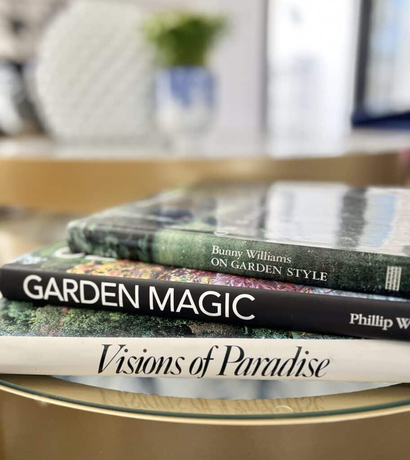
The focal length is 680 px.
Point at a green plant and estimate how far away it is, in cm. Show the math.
Pixel: (182, 36)
Edges: (147, 39), (220, 33)
Span in pixels = sqrt((220 - 147)**2 + (39 - 33)**2) = 73 px
True span ~ 14.2 cm
Distance from the camera = focal length * true span / span in pixels = 680 * 14.2 / 73 = 132.3 cm
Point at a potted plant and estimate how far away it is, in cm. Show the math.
Pixel: (183, 71)
Edges: (182, 11), (183, 145)
Span in pixels = sqrt((183 - 182)**2 + (145 - 11)**2) = 134 px
True span ~ 25.8 cm
Distance from the camera = focal length * true span / span in pixels = 680 * 25.8 / 134 = 130.9 cm
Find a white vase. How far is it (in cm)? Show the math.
Pixel: (184, 103)
Edges: (182, 149), (187, 66)
Span in pixels = sqrt((187 - 182)**2 + (149 - 66)**2) = 83 px
True span ~ 15.9 cm
Distance from the camera = focal length * true span / span in pixels = 680 * 15.9 / 83 = 130.3 cm
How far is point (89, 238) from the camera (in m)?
0.787
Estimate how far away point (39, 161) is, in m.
1.000
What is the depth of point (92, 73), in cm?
131.0
